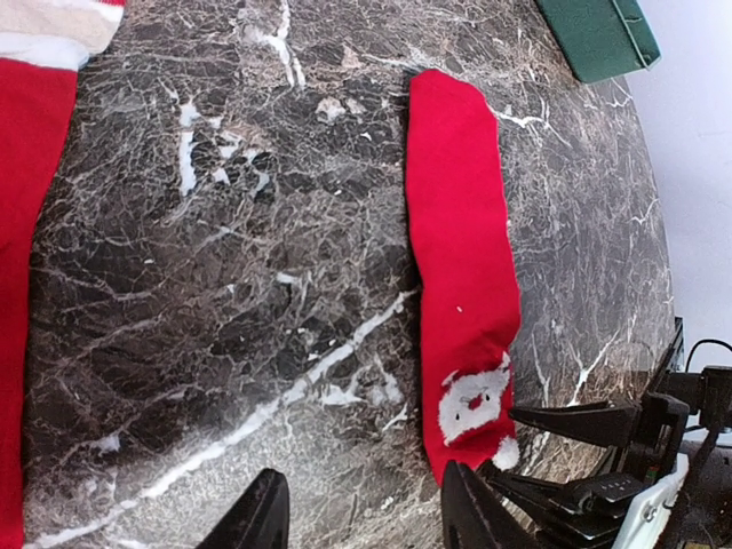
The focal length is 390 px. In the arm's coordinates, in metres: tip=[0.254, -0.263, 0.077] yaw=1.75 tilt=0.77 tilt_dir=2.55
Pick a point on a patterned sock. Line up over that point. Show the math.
Patterned sock: at (31, 140)
Going straight down, the gripper lands at: (267, 423)
Error right in the image ~ -0.095 m
Error up in the image ~ 0.099 m
Image right, in the arm's axes = (cos(yaw), sin(yaw)) = (cos(1.75), sin(1.75)) = (-0.178, 0.984)
Image up, in the arm's axes = (-sin(yaw), cos(yaw)) = (-0.984, -0.178)
Move = error right * image right + error up * image up = -0.095 * (-0.178, 0.984) + 0.099 * (-0.984, -0.178) = (-0.081, -0.111) m
Goal = tip + move = (0.254, -0.263) + (-0.081, -0.111) = (0.173, -0.374) m
Distance to move = sqrt((-0.081)**2 + (-0.111)**2) = 0.137 m
Lined up to begin with (within 0.02 m)? 0.137 >= 0.02, so no
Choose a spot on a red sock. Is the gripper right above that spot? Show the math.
Red sock: at (459, 214)
Going straight down, the gripper lands at: (267, 423)
Error right in the image ~ 0.103 m
Error up in the image ~ 0.095 m
Image right, in the arm's axes = (cos(yaw), sin(yaw)) = (cos(1.75), sin(1.75)) = (-0.178, 0.984)
Image up, in the arm's axes = (-sin(yaw), cos(yaw)) = (-0.984, -0.178)
Move = error right * image right + error up * image up = 0.103 * (-0.178, 0.984) + 0.095 * (-0.984, -0.178) = (-0.112, 0.084) m
Goal = tip + move = (0.254, -0.263) + (-0.112, 0.084) = (0.142, -0.179) m
Distance to move = sqrt((-0.112)**2 + 0.084**2) = 0.140 m
Lined up (within 0.02 m)? 0.140 >= 0.02, so no
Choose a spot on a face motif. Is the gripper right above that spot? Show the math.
Face motif: at (471, 400)
Going straight down, the gripper lands at: (267, 423)
Error right in the image ~ 0.112 m
Error up in the image ~ -0.005 m (measured in the arm's xy plane; from this camera angle, the point appears above the landing spot)
Image right, in the arm's axes = (cos(yaw), sin(yaw)) = (cos(1.75), sin(1.75)) = (-0.178, 0.984)
Image up, in the arm's axes = (-sin(yaw), cos(yaw)) = (-0.984, -0.178)
Move = error right * image right + error up * image up = 0.112 * (-0.178, 0.984) + (-0.005) * (-0.984, -0.178) = (-0.015, 0.111) m
Goal = tip + move = (0.254, -0.263) + (-0.015, 0.111) = (0.239, -0.152) m
Distance to move = sqrt((-0.015)**2 + 0.111**2) = 0.112 m
Lined up (within 0.02 m)? 0.112 >= 0.02, so no
